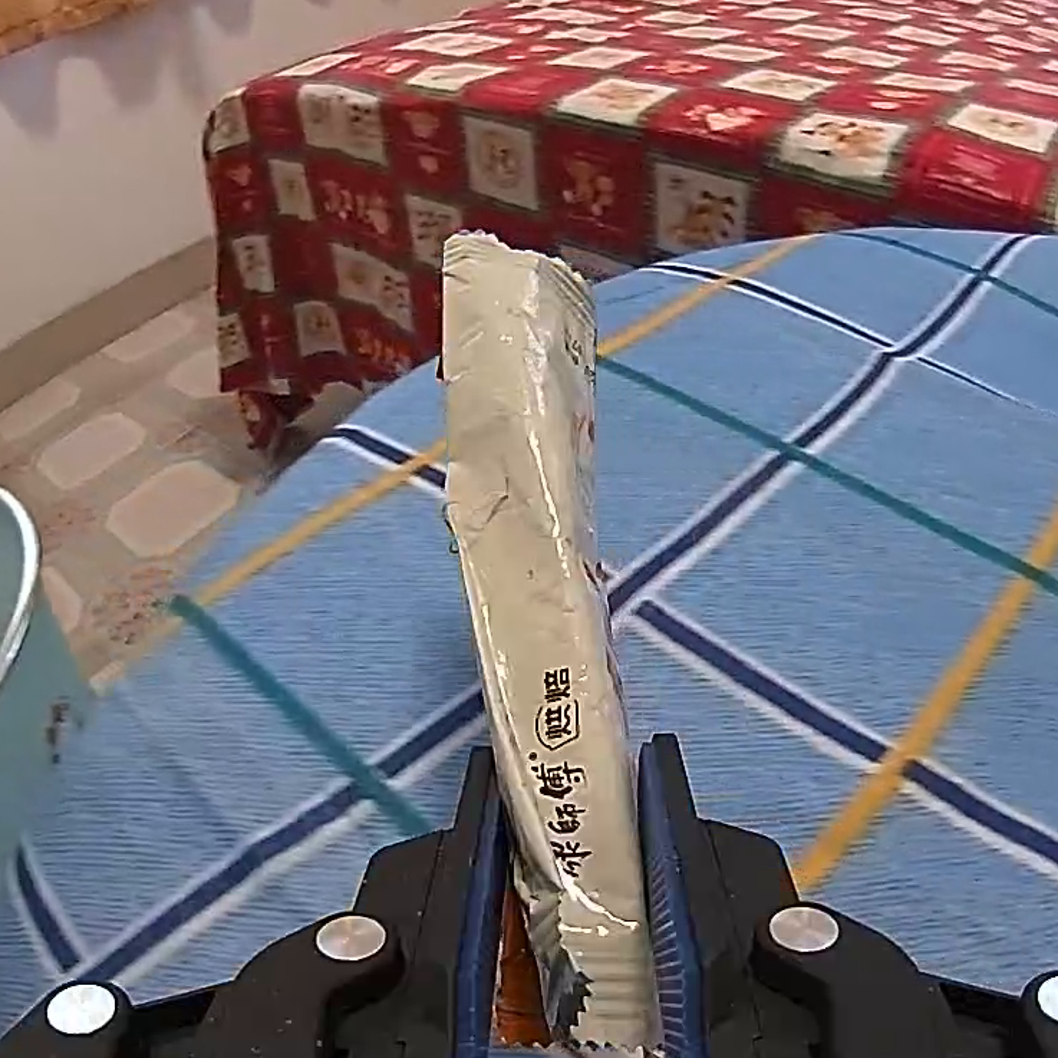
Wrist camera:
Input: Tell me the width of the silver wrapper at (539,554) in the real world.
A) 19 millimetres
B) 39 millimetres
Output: A) 19 millimetres
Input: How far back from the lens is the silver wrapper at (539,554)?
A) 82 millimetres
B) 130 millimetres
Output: B) 130 millimetres
